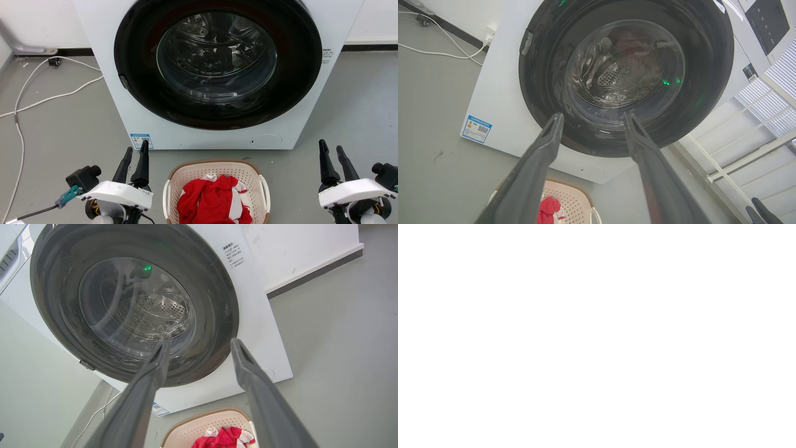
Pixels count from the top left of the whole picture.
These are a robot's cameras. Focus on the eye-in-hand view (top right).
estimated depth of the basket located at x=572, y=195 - 52.1 cm
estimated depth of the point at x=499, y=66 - 36.1 cm
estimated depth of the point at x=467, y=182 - 45.6 cm
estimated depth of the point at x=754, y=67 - 41.0 cm
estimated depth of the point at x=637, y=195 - 89.2 cm
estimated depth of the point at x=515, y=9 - 29.1 cm
